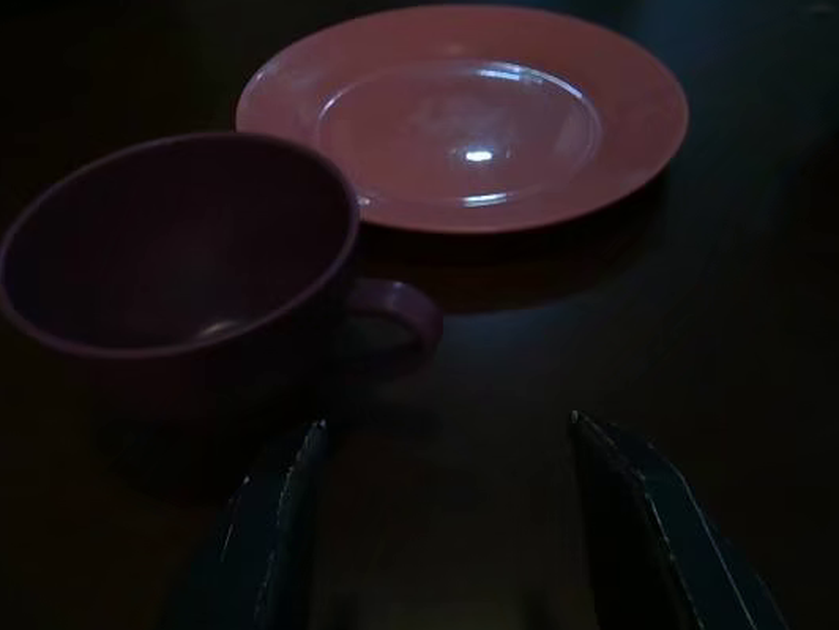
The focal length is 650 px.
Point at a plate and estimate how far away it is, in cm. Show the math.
Position in the image: (472, 119)
Edges: (235, 119), (686, 119)
Size in the image = 686 - 235 = 451 px
Actual size ≈ 21.3 cm
Distance from the camera = focal length · actual size / size in the image = 650 · 21.3 / 451 = 30.7 cm
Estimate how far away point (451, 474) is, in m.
0.198
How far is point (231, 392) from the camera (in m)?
0.158
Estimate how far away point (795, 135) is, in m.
0.313
